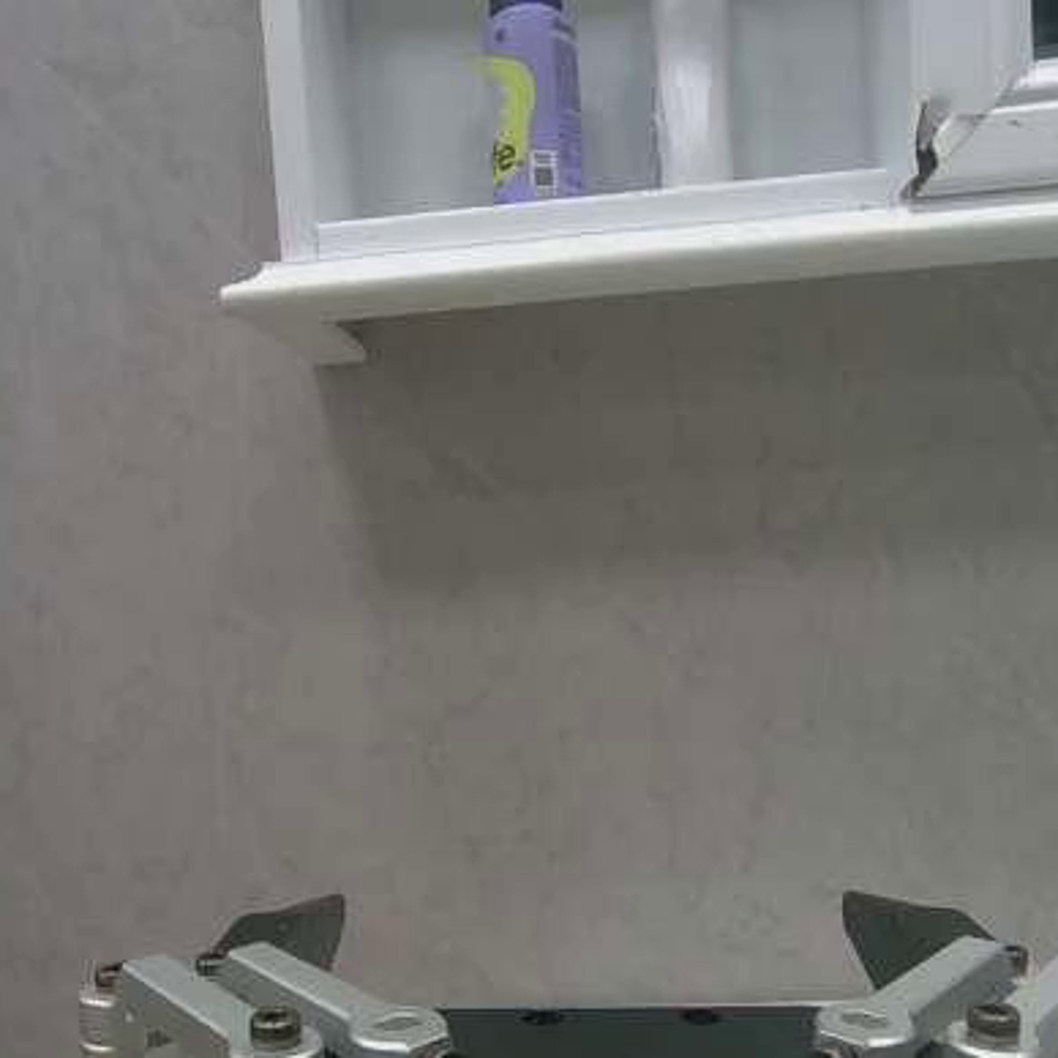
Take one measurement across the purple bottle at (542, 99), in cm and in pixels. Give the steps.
Real span ≈ 3.7 cm
Edges: (499, 102), (578, 98)
Span in the image = √((578 - 499)² + (102 - 98)²) = 79 px
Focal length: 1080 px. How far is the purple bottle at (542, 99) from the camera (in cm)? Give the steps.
Distance = focal length × real span / span in the image = 1080 × 3.7 / 79 = 50.6 cm
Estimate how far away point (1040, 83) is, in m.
0.432
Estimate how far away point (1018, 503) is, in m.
0.557
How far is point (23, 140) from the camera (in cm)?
59.4
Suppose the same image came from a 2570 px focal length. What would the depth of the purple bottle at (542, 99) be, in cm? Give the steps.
Distance = focal length × real span / span in the image = 2570 × 3.7 / 79 = 120.4 cm
